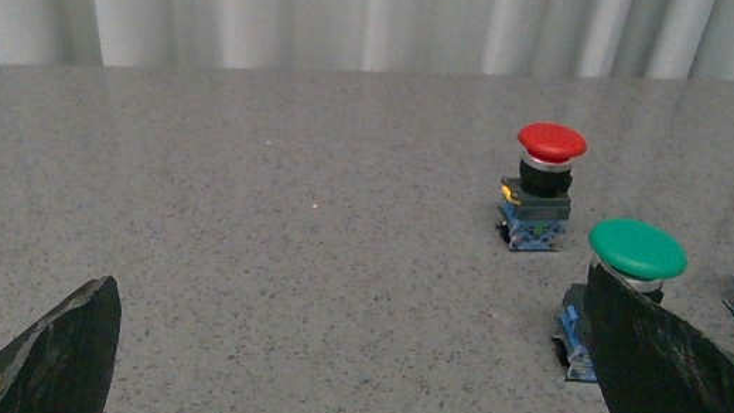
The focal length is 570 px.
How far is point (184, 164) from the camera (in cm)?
46.1
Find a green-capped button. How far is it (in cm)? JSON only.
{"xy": [638, 248], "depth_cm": 24.5}
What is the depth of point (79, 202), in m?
0.411
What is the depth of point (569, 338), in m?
0.273
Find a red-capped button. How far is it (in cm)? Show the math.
Location: (550, 142)
Opposite edges: (522, 143), (586, 143)
Apparent span = 586 - 522 = 64 px
True span ~ 3.7 cm
Depth = focal length * true span / apparent span = 570 * 3.7 / 64 = 33.0 cm
